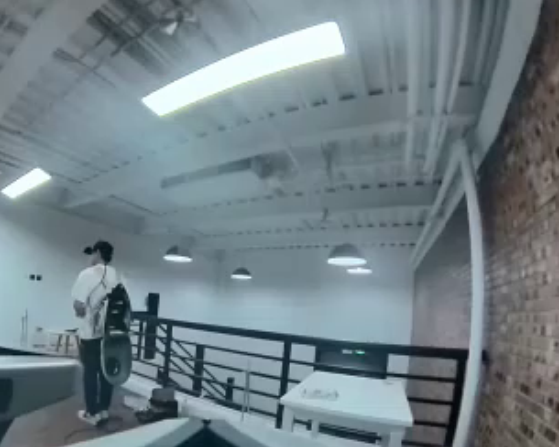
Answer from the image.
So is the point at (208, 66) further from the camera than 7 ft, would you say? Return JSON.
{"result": false}
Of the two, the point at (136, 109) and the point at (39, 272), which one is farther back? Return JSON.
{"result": "point at (39, 272)"}
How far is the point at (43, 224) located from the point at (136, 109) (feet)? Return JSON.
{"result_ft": 10}
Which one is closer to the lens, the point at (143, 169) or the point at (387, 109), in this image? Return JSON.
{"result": "point at (387, 109)"}
